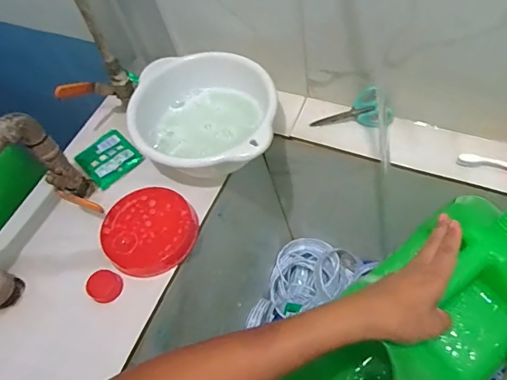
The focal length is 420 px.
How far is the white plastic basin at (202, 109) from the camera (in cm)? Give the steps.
Endpoints: (126, 111), (278, 111)
Physical size ~ 21.8 cm
Size in the image = 278 - 126 = 152 px
Depth = focal length * physical size / size in the image = 420 * 21.8 / 152 = 60.2 cm
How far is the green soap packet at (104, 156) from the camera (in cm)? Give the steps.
Endpoints: (87, 175), (130, 142)
Physical size ~ 8.1 cm
Size in the image = sqrt((130 - 87)**2 + (175 - 142)**2) = 54 px
Depth = focal length * physical size / size in the image = 420 * 8.1 / 54 = 63.0 cm
